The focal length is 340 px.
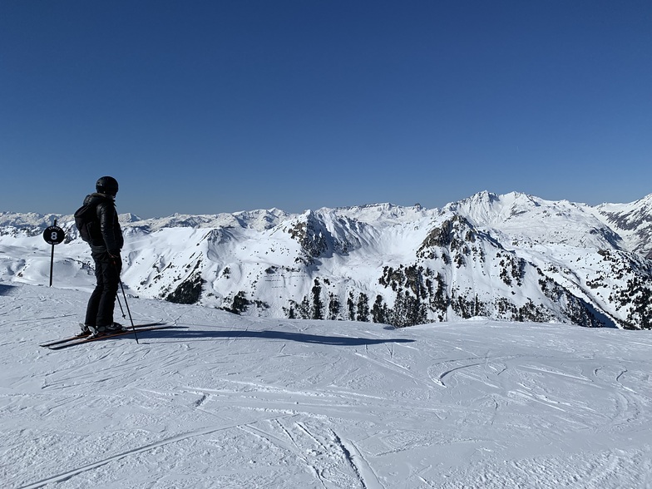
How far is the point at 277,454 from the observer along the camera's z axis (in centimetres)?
426

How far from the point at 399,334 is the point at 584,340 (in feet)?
26.9

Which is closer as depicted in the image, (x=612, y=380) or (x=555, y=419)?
(x=555, y=419)

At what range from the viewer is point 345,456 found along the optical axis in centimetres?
433

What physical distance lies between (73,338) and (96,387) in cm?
323

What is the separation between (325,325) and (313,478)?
10928 millimetres

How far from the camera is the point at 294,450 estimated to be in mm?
4383

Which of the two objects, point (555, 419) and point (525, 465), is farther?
point (555, 419)

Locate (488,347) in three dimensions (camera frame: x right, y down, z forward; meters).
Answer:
(5.84, 3.69, 12.30)

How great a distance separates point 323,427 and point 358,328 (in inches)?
382

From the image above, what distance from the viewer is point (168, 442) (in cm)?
431

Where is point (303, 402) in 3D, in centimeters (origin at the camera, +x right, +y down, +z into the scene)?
(-40, 273, 592)

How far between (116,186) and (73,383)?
4919mm

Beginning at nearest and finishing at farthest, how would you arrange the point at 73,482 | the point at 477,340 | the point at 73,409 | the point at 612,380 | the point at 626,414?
the point at 73,482, the point at 73,409, the point at 626,414, the point at 612,380, the point at 477,340

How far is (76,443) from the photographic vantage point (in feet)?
13.6

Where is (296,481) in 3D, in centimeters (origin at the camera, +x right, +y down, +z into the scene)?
(-32, 259, 373)

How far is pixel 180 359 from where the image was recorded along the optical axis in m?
7.74

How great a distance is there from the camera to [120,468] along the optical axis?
12.2 feet

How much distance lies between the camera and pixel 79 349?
7.80 m

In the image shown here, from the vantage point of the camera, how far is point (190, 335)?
9859 mm

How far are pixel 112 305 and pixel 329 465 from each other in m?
7.60

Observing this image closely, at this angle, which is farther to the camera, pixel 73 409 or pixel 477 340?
pixel 477 340

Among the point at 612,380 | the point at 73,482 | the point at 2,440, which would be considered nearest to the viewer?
the point at 73,482
